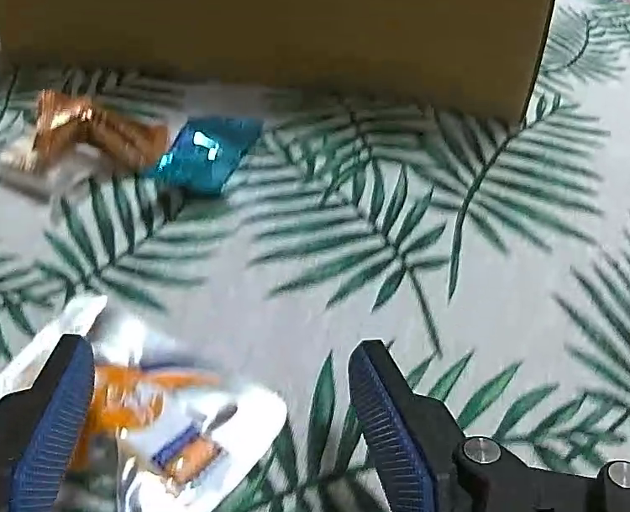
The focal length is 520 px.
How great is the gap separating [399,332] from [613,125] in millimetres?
174

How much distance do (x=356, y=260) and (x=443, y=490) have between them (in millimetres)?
115

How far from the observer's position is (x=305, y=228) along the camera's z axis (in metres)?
0.19

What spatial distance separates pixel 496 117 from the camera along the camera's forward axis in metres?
0.23

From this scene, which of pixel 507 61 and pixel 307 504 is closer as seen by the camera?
pixel 307 504

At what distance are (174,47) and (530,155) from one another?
0.593 ft

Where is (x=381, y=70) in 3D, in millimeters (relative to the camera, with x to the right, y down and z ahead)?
(33, -83, 225)

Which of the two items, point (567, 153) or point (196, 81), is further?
point (196, 81)

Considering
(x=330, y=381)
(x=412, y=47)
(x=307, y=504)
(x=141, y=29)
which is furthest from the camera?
(x=141, y=29)

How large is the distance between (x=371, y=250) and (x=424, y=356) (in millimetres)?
45

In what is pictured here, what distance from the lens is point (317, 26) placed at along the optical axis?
0.21m

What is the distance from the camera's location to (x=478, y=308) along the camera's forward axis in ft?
0.56

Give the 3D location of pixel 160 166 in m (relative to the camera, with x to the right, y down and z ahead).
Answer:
(-0.057, -0.033, 0.184)

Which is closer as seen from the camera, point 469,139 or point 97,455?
point 97,455

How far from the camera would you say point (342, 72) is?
0.23 meters

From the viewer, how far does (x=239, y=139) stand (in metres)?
0.21

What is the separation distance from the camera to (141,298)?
17.1 cm

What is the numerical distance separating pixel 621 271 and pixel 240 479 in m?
0.16

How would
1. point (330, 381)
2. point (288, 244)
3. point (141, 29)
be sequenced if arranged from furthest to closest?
point (141, 29) > point (288, 244) > point (330, 381)

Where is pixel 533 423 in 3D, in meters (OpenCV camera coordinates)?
(0.070, 0.052, 0.146)

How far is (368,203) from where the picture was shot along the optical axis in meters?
0.20

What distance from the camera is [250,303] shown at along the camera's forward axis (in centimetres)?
17.2

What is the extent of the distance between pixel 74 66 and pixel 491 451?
287 millimetres
